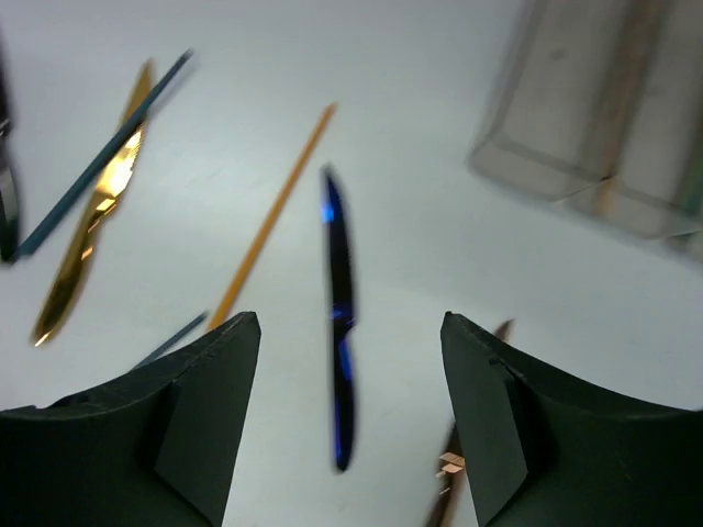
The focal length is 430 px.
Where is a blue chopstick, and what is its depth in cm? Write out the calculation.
Position in the image: (111, 148)
Opposite edges: (21, 256), (193, 52)
Size in pixels = √((193 − 21)² + (256 − 52)²) = 267 px
Real size ≈ 18.9 cm
Depth = focal length × real size ÷ size in pixels = 430 × 18.9 ÷ 267 = 30.4 cm
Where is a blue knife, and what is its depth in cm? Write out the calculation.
Position in the image: (343, 317)
Opposite edges: (334, 172), (348, 465)
Size in pixels = √((348 − 334)² + (465 − 172)²) = 293 px
Real size ≈ 20.4 cm
Depth = focal length × real size ÷ size in pixels = 430 × 20.4 ÷ 293 = 29.9 cm
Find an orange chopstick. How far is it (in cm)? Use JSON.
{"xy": [245, 268], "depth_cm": 30.3}
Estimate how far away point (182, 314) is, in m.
0.299
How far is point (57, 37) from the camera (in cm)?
31.3
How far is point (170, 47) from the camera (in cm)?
31.4
